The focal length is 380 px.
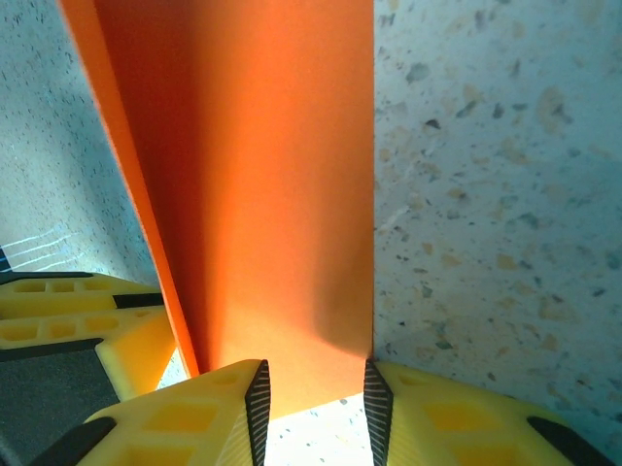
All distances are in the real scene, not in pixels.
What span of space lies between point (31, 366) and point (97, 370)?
17 millimetres

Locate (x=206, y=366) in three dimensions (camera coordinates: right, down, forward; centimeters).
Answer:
(-4.3, 5.2, 15.3)

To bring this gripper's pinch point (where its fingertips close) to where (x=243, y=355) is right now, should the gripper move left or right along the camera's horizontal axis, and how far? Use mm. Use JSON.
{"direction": "left", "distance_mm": 26}

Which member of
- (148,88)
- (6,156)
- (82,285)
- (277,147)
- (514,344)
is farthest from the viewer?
(6,156)

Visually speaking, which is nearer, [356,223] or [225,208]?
[356,223]

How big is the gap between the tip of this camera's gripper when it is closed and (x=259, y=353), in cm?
3.8

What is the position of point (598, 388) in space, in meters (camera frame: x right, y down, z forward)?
(0.044, 0.024, 0.058)

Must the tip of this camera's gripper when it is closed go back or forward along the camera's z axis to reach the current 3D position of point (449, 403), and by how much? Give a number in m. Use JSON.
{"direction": "back", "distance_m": 0.024}

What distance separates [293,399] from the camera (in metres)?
0.123

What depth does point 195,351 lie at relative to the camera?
15.1 cm

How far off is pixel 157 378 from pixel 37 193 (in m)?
0.203

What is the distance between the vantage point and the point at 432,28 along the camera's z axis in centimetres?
5.5

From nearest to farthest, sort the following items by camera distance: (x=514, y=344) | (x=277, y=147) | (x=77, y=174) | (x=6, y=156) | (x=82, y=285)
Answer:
(x=514, y=344) < (x=277, y=147) < (x=82, y=285) < (x=77, y=174) < (x=6, y=156)

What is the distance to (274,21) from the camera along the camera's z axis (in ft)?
0.239

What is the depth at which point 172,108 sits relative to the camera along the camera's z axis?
0.106m

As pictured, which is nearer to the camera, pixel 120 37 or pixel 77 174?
pixel 120 37

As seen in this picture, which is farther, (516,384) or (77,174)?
(77,174)

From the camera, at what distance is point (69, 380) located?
0.115 meters

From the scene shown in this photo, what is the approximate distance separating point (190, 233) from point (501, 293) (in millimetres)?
95

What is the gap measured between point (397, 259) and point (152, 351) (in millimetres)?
105

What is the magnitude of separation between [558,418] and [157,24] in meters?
0.121

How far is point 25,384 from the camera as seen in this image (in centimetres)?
10.9

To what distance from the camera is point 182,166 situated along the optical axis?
0.114 m

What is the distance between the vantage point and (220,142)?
0.098 meters

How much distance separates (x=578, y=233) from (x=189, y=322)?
127 mm

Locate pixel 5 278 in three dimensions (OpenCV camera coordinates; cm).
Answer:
(-12.2, 1.6, 15.0)

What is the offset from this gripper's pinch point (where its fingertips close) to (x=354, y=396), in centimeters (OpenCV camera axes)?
(1.0, 0.8, 0.8)
